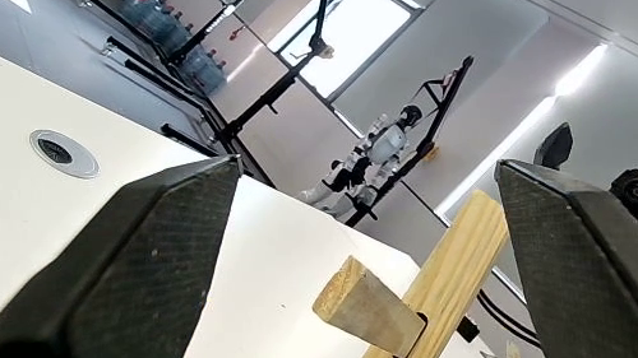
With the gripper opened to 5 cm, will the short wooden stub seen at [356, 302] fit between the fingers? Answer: Yep.
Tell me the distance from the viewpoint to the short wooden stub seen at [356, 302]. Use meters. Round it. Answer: 0.17 m.
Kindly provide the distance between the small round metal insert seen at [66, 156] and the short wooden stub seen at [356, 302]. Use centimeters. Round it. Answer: 32 cm.
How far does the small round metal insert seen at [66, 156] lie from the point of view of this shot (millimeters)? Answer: 345 mm.
